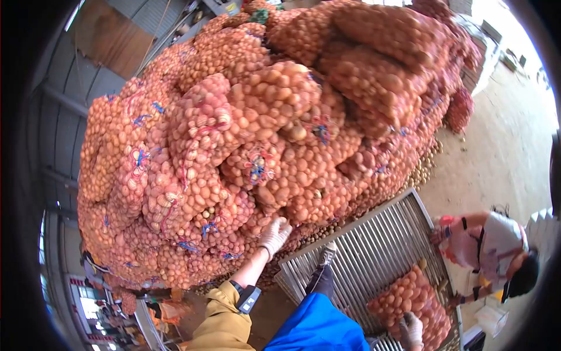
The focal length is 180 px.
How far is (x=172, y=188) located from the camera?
682mm

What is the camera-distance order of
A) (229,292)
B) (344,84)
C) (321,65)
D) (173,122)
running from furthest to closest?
(321,65) > (173,122) > (344,84) > (229,292)

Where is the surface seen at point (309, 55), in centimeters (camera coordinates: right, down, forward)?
(11.8, -71.0, 89.3)

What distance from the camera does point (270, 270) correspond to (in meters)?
2.053

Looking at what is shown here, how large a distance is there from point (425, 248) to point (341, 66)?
1165 millimetres

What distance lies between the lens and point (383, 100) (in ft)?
1.944

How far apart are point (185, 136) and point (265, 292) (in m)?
2.131

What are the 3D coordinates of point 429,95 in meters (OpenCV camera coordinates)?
(0.732, -0.417, 0.660)

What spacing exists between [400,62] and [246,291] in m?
0.941

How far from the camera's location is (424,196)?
164.1 cm

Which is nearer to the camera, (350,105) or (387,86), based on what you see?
(387,86)

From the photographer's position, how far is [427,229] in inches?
33.66

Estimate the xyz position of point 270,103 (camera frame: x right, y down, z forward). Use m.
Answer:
(-0.081, -0.302, 0.713)

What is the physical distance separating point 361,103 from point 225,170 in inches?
28.71

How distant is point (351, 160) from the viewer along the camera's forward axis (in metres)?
0.970

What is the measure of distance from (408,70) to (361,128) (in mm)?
397

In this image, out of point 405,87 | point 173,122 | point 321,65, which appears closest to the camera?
point 405,87

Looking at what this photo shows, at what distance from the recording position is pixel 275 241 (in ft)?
1.566

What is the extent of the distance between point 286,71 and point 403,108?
516 mm

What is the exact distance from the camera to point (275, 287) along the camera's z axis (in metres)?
1.910

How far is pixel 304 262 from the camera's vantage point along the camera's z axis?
111.7 cm

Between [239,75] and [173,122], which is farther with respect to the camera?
[239,75]

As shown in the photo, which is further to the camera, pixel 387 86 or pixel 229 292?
pixel 387 86
